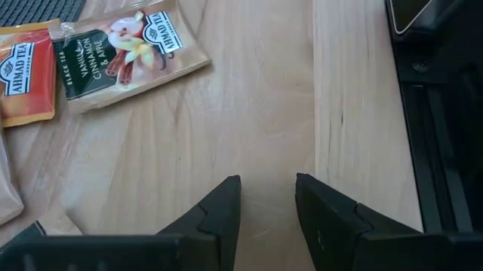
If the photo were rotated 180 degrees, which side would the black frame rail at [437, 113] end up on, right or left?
left
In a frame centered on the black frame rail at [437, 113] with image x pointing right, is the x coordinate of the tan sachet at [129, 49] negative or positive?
negative
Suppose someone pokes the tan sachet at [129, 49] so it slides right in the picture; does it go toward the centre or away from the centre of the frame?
toward the centre
